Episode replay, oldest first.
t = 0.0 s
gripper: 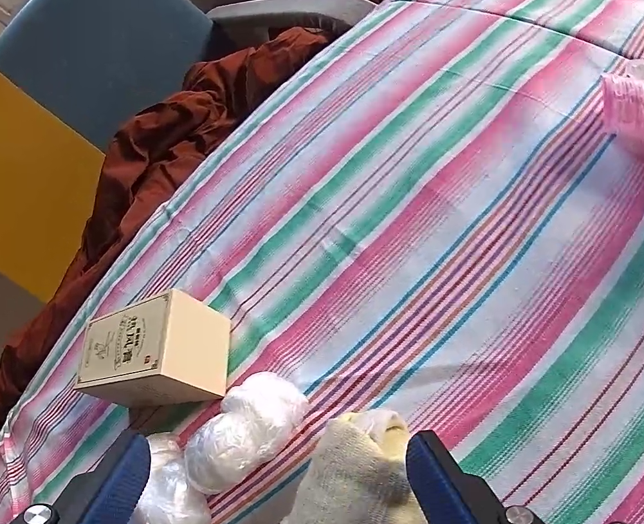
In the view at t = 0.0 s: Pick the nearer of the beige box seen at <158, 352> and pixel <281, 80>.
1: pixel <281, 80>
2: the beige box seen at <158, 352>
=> 2
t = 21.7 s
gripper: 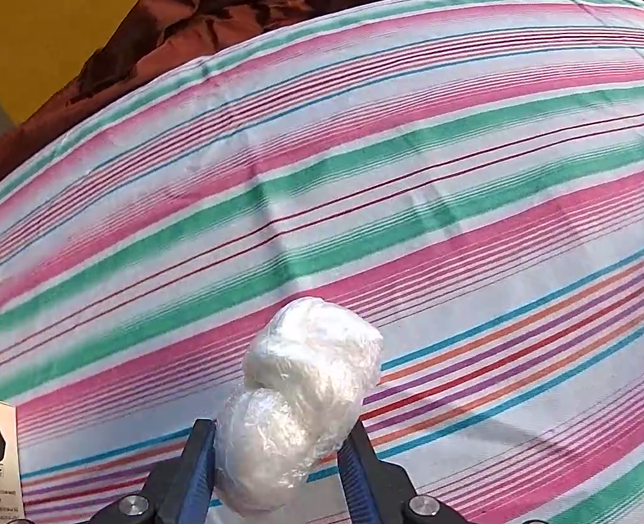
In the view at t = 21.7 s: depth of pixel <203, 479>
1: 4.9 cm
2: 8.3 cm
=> 2
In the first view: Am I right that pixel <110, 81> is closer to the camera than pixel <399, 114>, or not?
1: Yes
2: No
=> 2
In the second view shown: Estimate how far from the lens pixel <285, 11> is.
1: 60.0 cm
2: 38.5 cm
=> 2
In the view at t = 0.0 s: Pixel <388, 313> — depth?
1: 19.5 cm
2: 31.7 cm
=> 1
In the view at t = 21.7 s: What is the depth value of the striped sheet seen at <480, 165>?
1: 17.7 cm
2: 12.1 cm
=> 1
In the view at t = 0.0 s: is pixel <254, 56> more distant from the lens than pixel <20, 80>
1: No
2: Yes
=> 1
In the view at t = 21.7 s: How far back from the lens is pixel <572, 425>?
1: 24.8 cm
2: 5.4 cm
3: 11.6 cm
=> 3
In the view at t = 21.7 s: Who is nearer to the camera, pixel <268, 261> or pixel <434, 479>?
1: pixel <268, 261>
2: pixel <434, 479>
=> 2
